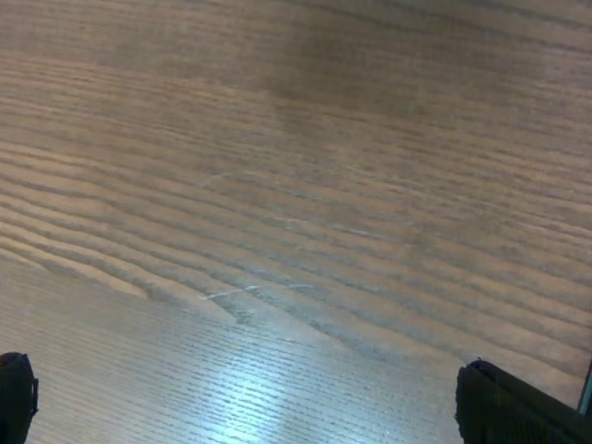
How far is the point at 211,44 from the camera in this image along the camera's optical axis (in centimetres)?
27.2

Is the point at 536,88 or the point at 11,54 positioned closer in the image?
the point at 536,88

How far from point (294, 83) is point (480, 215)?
0.133 m

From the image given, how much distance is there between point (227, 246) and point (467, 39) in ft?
0.604

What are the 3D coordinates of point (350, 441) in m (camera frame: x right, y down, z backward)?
(0.033, 0.133, -0.265)

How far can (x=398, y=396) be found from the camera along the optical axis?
263mm

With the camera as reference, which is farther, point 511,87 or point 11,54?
point 11,54

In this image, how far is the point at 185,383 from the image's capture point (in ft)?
0.898

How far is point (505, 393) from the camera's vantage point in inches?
3.27

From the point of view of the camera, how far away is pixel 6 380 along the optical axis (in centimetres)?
7.9

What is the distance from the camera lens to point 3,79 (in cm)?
28.4

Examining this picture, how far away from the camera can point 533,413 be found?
0.248ft

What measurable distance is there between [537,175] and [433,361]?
12.0 cm

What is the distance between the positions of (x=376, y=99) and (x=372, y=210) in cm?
6.5

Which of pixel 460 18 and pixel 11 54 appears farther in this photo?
pixel 11 54

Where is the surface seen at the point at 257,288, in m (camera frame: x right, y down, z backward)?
(-0.025, 0.041, -0.269)

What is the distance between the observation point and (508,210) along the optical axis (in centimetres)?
25.7

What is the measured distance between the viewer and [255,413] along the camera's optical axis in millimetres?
270

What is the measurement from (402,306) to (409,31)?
16.1cm

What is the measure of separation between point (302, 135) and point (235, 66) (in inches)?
2.42

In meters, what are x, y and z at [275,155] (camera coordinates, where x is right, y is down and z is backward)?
(-0.013, -0.041, -0.268)
